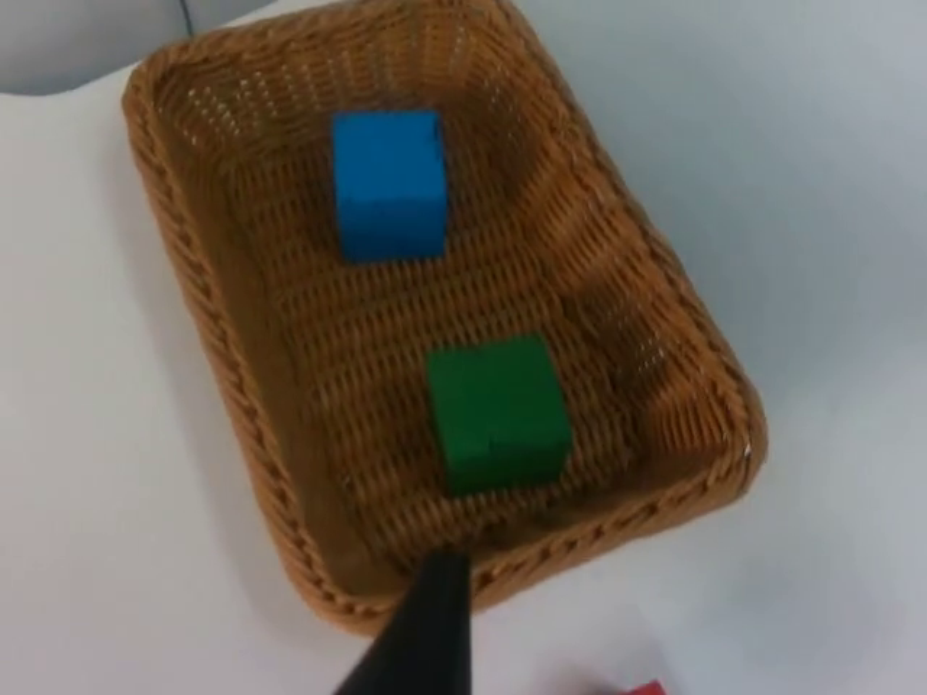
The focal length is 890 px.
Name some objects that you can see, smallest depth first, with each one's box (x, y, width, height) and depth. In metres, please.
- green cube: [427, 334, 145, 161]; 0.349 m
- blue cube: [333, 110, 115, 152]; 0.395 m
- brown wicker basket: [123, 0, 643, 633]; 0.409 m

